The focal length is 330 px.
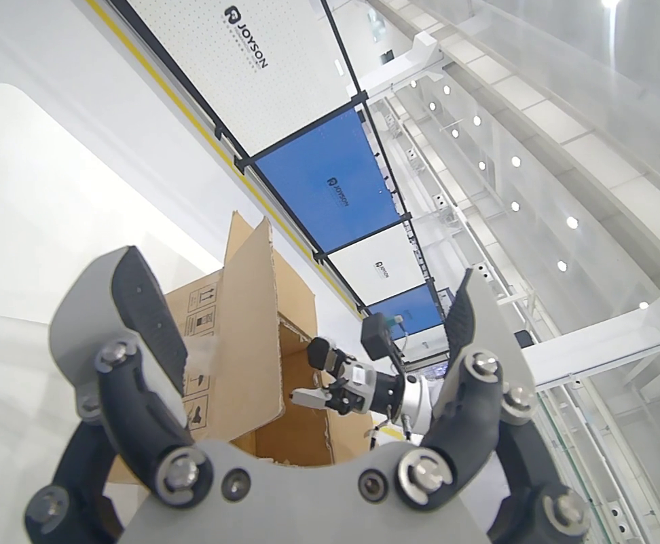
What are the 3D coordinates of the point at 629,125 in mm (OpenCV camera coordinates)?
(4973, -2420, 5255)

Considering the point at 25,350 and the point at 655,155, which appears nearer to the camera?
the point at 25,350

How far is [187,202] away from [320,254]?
2.008 metres

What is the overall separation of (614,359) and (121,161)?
7.854 m

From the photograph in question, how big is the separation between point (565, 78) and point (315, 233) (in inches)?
232.22

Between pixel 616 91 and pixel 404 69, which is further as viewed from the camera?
pixel 404 69

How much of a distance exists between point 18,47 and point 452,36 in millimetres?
8485

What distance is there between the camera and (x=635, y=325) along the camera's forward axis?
5892 mm

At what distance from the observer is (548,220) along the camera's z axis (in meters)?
7.080

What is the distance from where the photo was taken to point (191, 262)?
0.640 metres

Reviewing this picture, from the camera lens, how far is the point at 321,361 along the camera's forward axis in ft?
1.724

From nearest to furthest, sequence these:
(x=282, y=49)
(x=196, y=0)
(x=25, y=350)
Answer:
1. (x=25, y=350)
2. (x=196, y=0)
3. (x=282, y=49)

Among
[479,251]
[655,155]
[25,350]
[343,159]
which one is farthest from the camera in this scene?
[479,251]

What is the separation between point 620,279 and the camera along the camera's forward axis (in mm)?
6259

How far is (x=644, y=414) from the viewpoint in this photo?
6.806 metres

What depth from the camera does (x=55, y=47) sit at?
1.228 m

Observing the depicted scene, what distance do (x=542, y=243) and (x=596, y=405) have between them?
372.9 centimetres

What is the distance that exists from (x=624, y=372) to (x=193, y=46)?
31.586ft

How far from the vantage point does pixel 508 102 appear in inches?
254.67

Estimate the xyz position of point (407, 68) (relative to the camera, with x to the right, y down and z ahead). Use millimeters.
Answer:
(1685, -4441, 6925)

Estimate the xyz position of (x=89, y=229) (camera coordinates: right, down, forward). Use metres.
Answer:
(-0.355, -0.062, 0.441)

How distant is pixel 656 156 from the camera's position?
16.767 ft

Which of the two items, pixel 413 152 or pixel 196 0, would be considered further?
pixel 413 152
